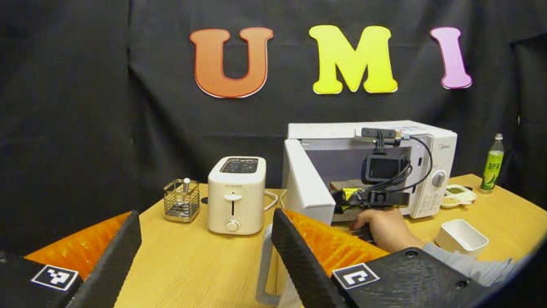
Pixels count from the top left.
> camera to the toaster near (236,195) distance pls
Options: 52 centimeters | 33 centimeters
52 centimeters
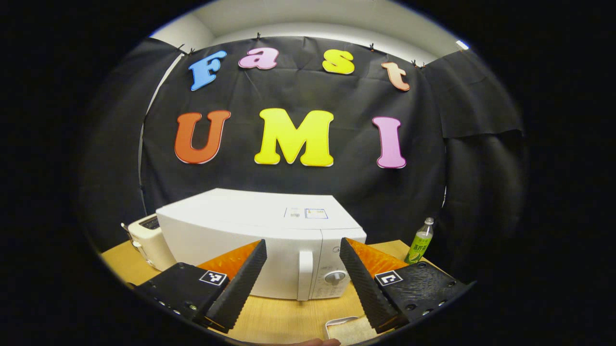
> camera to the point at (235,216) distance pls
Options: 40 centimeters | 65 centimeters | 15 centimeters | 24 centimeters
24 centimeters
